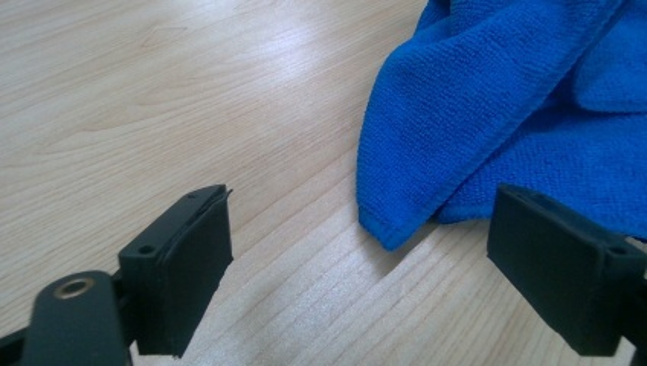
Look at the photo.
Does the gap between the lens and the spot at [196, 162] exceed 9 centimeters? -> yes
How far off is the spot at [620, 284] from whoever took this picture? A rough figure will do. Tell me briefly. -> Around 6 centimeters.
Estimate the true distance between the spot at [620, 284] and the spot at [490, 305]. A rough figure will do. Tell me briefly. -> About 7 centimeters apart.
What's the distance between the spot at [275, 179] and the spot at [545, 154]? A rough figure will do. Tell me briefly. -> About 11 centimeters apart.
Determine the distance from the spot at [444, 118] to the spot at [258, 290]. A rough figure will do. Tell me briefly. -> About 10 centimeters.
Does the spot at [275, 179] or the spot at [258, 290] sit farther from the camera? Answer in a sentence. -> That's the spot at [275, 179].
